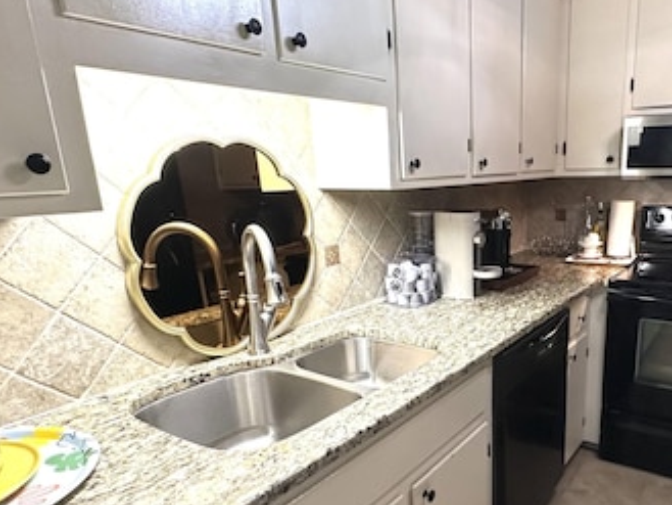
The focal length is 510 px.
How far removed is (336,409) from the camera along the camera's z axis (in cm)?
137

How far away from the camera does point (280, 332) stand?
1721 mm

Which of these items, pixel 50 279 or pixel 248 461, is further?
pixel 50 279

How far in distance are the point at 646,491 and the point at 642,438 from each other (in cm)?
24

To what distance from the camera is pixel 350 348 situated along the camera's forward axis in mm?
1659

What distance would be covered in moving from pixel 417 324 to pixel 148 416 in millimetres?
833

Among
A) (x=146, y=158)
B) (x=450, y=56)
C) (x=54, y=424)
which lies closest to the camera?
(x=54, y=424)

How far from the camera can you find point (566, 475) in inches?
84.8

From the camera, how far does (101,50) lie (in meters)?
1.01

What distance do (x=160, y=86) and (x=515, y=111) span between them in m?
1.45

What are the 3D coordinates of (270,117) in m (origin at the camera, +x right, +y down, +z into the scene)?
(-0.16, -0.39, 1.70)

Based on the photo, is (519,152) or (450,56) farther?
(519,152)

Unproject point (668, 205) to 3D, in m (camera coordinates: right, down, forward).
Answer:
(1.73, -0.25, 2.35)

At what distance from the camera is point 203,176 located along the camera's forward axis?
1538 mm

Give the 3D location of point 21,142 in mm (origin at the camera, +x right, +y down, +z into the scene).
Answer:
(-452, -154, 931)

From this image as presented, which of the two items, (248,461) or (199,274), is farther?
(199,274)

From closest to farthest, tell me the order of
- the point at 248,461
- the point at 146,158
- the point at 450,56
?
the point at 248,461, the point at 146,158, the point at 450,56

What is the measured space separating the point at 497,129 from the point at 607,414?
1.44m

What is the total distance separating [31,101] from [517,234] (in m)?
2.54

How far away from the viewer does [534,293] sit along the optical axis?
1.93 meters

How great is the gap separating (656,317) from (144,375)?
1949mm

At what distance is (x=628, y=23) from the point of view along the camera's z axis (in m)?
2.27

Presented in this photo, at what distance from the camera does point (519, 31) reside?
2.19 metres
